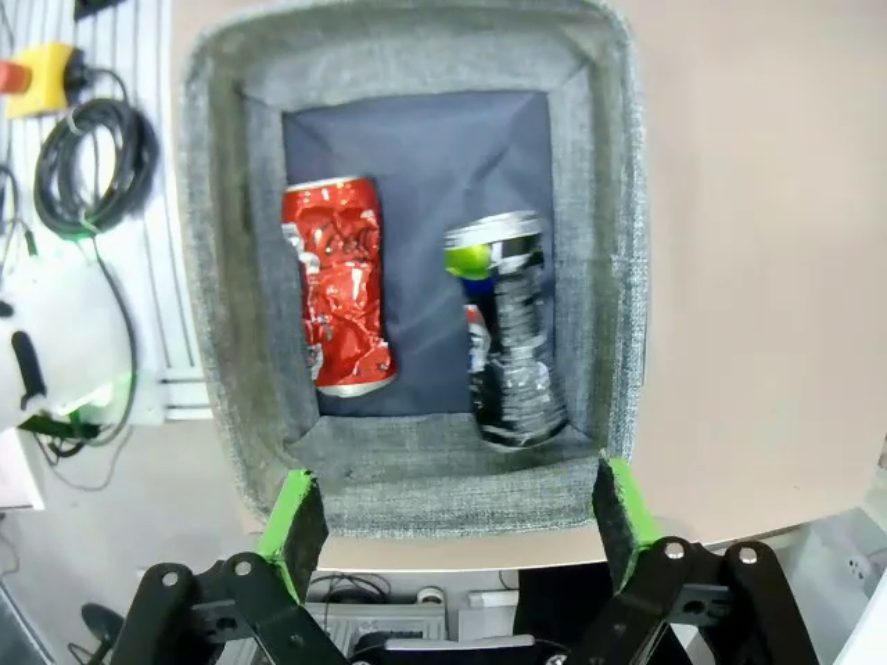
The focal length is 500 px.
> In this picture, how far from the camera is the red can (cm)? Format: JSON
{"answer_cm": 27}
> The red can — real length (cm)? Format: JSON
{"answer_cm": 12}
